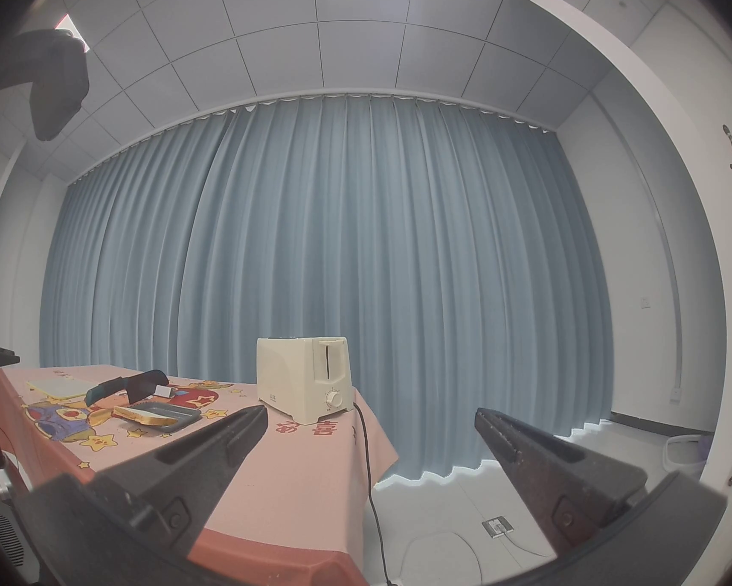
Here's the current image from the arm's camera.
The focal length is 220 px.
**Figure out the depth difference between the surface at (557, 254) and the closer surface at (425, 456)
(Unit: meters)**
The gap is 0.19 m.

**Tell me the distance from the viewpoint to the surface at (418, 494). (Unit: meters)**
Close to 0.94 m.

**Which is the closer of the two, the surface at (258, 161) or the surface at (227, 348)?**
Closer: the surface at (227, 348)

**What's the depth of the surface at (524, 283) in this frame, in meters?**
I'd estimate 1.27 m.

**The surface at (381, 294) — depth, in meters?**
1.24 m or so.

